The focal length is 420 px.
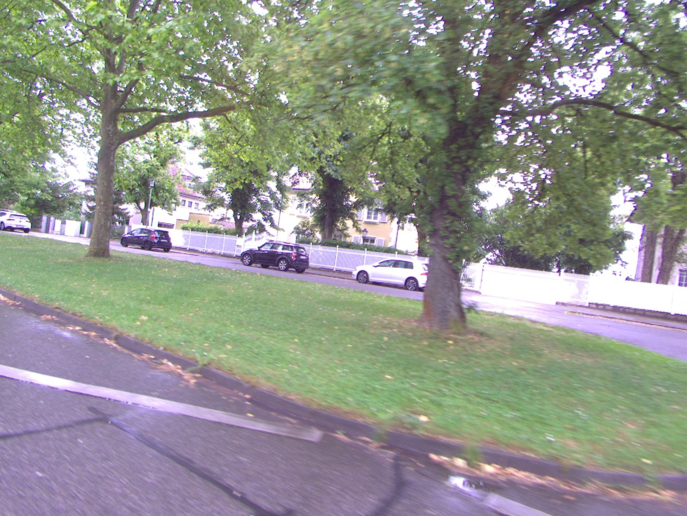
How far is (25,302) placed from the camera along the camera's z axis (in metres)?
8.52

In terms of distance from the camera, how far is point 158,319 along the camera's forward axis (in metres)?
7.40

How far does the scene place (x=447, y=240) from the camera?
24.9 ft

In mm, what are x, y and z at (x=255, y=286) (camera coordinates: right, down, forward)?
(-2535, 799, 12381)

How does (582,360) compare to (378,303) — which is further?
(378,303)

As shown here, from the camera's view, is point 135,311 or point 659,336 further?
point 659,336

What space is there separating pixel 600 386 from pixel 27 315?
9501 mm

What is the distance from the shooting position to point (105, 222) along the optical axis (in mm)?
15157

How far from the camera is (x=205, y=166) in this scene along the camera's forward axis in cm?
3527

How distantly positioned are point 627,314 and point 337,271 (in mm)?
16140

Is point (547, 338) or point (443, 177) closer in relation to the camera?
point (443, 177)

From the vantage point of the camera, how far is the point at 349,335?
727cm

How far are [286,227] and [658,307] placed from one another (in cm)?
3108

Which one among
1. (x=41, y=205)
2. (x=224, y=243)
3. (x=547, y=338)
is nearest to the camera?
(x=547, y=338)

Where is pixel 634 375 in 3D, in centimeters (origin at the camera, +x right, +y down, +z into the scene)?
(453, 175, 638)

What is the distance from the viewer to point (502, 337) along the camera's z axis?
7.86 m

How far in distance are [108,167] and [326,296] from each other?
935 centimetres

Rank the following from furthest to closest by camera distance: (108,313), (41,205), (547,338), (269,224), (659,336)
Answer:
(41,205) > (269,224) > (659,336) > (547,338) > (108,313)

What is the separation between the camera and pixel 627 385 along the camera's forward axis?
18.9 feet

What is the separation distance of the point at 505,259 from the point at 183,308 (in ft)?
102

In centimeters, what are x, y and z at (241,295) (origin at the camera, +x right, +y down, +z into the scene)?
(-248, 90, 1049)

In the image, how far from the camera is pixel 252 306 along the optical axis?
357 inches

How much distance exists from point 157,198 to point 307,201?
14.8 meters
